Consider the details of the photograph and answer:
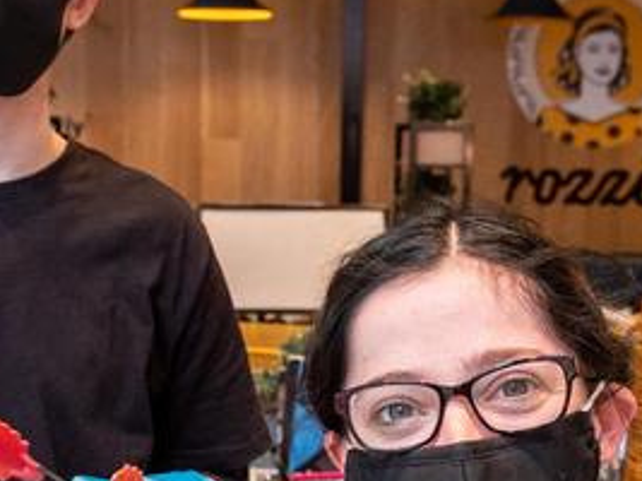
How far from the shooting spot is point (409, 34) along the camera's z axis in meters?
9.03

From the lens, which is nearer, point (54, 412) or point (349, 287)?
point (349, 287)

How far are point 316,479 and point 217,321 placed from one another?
3.86 ft

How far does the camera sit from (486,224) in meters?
1.39

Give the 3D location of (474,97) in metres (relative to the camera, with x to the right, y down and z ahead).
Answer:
(1.05, -0.97, 9.03)

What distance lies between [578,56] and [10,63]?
7.66 metres

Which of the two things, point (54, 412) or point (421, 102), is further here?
point (421, 102)

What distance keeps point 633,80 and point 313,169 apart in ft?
7.36

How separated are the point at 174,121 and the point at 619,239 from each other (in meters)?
3.18

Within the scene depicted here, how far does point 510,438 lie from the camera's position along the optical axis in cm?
122

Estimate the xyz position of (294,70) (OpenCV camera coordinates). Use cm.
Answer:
(-18, -116, 909)

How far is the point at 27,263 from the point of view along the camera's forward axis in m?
1.65

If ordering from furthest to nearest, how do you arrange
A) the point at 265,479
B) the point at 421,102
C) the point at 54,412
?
1. the point at 421,102
2. the point at 265,479
3. the point at 54,412

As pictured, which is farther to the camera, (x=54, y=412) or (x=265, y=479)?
(x=265, y=479)

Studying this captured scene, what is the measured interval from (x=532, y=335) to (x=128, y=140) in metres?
8.09

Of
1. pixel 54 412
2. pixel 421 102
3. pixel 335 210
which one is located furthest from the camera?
pixel 421 102

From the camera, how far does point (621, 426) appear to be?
136 cm

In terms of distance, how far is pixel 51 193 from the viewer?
5.57 ft

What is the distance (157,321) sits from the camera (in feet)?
5.76

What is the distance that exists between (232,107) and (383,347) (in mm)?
7928

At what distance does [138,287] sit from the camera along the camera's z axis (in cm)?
171

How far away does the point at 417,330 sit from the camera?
4.24 ft

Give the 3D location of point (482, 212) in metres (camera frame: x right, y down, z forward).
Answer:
(0.18, -0.03, 1.44)
